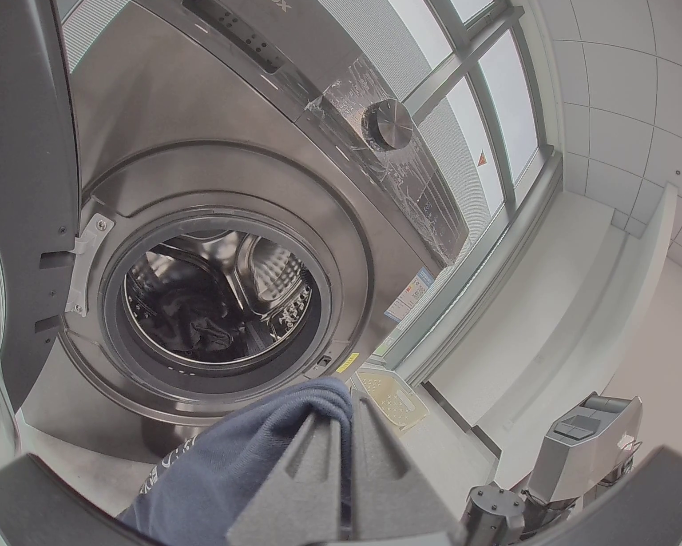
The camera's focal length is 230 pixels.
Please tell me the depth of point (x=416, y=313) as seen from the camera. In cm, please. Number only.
208.6
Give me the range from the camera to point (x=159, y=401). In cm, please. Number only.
28.3
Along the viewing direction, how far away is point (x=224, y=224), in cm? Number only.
22.2
